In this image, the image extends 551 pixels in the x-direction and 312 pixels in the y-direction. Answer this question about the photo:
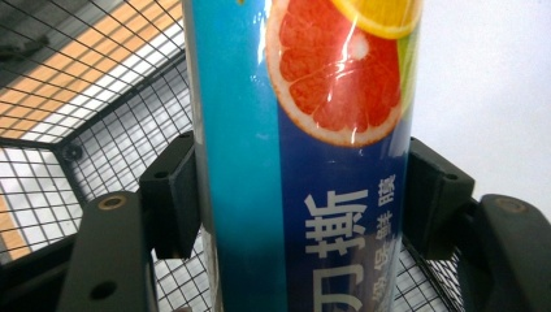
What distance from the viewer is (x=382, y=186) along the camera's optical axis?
70mm

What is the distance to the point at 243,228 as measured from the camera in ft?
0.223

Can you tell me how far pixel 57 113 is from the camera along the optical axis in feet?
0.775

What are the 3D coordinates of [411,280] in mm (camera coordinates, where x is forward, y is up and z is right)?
(200, -88, 97)

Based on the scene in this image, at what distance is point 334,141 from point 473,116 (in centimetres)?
19.5

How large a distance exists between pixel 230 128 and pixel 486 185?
0.213 metres

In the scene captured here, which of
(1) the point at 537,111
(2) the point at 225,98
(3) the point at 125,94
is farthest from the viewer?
(3) the point at 125,94

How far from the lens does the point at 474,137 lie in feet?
0.667

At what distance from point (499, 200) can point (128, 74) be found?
0.849 ft

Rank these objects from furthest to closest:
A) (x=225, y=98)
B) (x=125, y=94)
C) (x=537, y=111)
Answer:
1. (x=125, y=94)
2. (x=537, y=111)
3. (x=225, y=98)

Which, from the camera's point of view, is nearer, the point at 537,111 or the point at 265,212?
the point at 265,212

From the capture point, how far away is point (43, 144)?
24.2 centimetres

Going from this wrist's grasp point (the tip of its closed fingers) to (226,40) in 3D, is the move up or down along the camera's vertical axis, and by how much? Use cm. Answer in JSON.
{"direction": "up", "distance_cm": 1.9}

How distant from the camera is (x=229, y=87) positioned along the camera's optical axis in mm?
61

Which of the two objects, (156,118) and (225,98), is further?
(156,118)

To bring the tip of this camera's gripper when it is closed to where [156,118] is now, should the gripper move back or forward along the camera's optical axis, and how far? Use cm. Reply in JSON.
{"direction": "forward", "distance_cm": 12.8}

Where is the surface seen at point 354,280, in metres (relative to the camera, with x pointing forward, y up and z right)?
(0.071, -0.031, 0.020)

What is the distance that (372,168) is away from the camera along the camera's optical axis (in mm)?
67

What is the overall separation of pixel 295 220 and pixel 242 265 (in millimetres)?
18

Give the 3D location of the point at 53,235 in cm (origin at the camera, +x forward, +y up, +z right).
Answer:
(23.1, -6.6, -18.3)

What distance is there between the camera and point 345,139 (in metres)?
0.063

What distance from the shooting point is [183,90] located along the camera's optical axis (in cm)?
23.3

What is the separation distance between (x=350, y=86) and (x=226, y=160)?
0.032 metres

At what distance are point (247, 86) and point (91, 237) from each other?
1.86 inches

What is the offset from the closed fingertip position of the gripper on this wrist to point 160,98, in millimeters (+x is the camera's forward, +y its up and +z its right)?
(128, 44, -101)

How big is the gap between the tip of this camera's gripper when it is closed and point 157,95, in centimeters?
17.1

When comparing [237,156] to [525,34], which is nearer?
[237,156]
